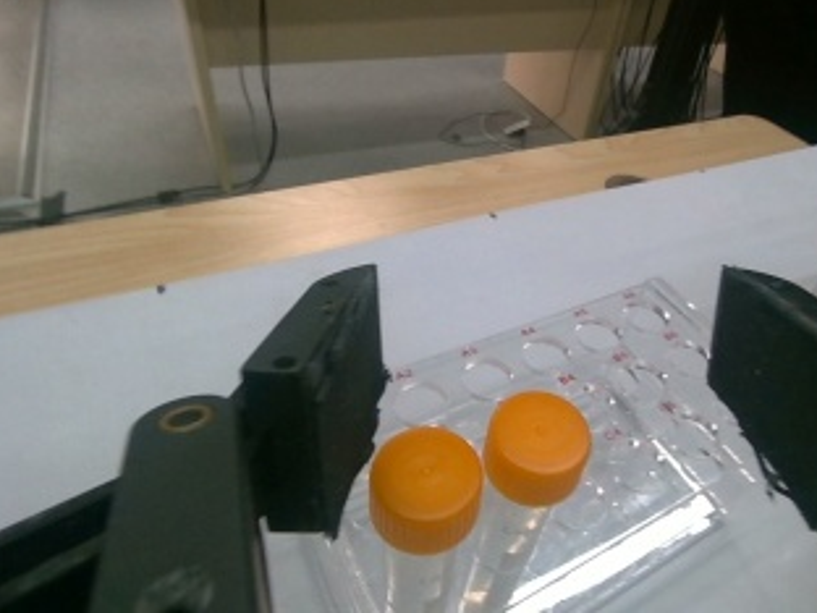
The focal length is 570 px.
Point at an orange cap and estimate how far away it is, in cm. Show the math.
Location: (425, 470)
Opposite edges: (425, 428), (425, 554)
Apparent span = 554 - 428 = 126 px
Real span ≈ 2.2 cm
Depth = focal length × real span / apparent span = 570 × 2.2 / 126 = 10.0 cm
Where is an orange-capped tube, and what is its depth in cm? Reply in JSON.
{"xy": [538, 436], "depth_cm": 11.1}
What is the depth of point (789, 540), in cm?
23.4
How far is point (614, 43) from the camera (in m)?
1.670
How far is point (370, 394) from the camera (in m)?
0.097
